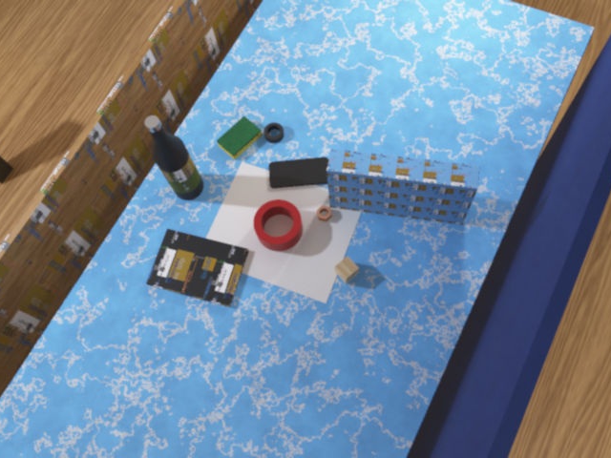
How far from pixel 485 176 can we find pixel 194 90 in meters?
0.90

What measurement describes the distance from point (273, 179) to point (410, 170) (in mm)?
370

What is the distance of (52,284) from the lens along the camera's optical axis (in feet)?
5.17

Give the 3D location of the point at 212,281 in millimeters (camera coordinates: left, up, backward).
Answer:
(215, -120, -1393)

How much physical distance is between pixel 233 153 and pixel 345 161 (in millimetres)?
346

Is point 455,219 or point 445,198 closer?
point 445,198

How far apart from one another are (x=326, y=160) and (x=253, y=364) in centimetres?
52.0

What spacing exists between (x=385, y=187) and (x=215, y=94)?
0.57 metres

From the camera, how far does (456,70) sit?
1.57 metres

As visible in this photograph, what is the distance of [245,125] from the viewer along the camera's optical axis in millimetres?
1528

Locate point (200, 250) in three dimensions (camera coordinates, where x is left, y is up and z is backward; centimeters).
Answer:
(24.9, -5.1, -142.3)

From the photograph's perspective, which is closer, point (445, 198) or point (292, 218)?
point (445, 198)

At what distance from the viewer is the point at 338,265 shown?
135.6 cm

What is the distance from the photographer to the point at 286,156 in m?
1.51

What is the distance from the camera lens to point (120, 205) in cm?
172.3

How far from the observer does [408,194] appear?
1.31 meters

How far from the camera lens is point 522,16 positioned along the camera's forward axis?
5.307 feet

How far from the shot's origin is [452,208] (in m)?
1.34

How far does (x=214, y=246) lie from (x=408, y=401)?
0.56 metres

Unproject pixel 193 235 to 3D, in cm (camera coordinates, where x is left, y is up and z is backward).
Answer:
(26.7, -1.5, -143.9)
